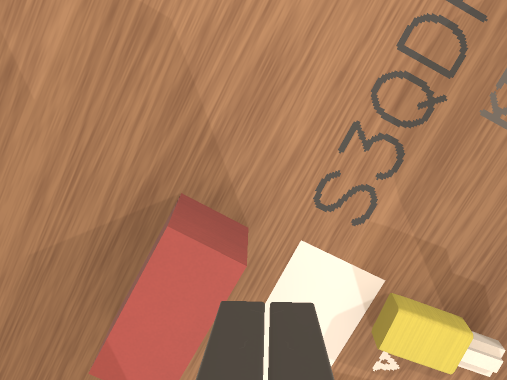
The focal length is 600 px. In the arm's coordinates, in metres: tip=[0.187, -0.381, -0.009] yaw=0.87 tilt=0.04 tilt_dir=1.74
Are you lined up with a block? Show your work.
Block: pixel (173, 301)
Where the gripper would land: (263, 217)
Error right in the picture ≈ -0.026 m
Error up in the picture ≈ -0.016 m
Picture right, in the arm's axes = (cos(yaw), sin(yaw)) = (cos(0.87), sin(0.87)) = (0.645, 0.764)
Picture up, in the arm's axes = (-sin(yaw), cos(yaw)) = (-0.764, 0.645)
Move = error right × picture right + error up × picture up = -0.026 × (0.645, 0.764) + (-0.016) × (-0.764, 0.645) = (-0.005, -0.030) m
New position = tip + move = (0.187, -0.381) + (-0.005, -0.030) = (0.182, -0.411) m
Length of the move = √((-0.005)² + (-0.030)²) = 0.030 m
Lined up (within 0.02 m)? 0.030 ≥ 0.02, so no
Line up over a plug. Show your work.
Plug: pixel (434, 338)
Where the gripper would land: (263, 217)
Error right in the picture ≈ 0.059 m
Error up in the picture ≈ -0.037 m
Picture right, in the arm's axes = (cos(yaw), sin(yaw)) = (cos(0.87), sin(0.87)) = (0.645, 0.764)
Picture up, in the arm's axes = (-sin(yaw), cos(yaw)) = (-0.764, 0.645)
Move = error right × picture right + error up × picture up = 0.059 × (0.645, 0.764) + (-0.037) × (-0.764, 0.645) = (0.066, 0.021) m
New position = tip + move = (0.187, -0.381) + (0.066, 0.021) = (0.253, -0.360) m
Length of the move = √(0.066² + 0.021²) = 0.069 m
Already lined up (within 0.02 m)? 0.069 ≥ 0.02, so no
